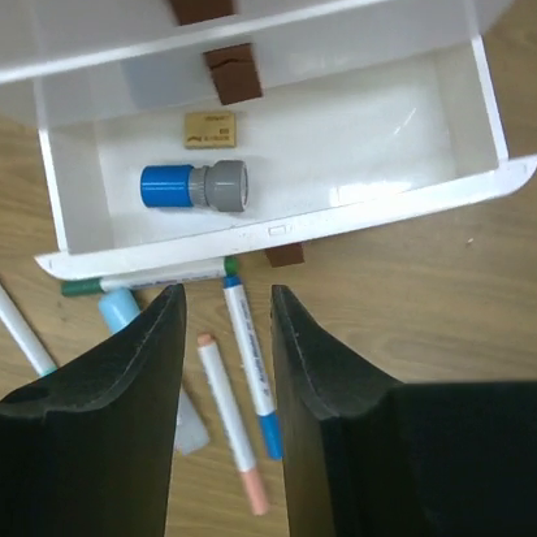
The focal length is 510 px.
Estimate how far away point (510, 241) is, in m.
0.323
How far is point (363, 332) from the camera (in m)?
0.333
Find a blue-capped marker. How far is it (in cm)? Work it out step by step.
Pixel: (234, 291)
Opposite edges: (229, 275), (278, 457)
Apparent size = sqrt((278 - 229)**2 + (457 - 275)**2) = 188 px
Physical size ~ 12.4 cm
Depth = focal length * physical size / apparent size = 510 * 12.4 / 188 = 33.6 cm
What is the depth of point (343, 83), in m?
0.337
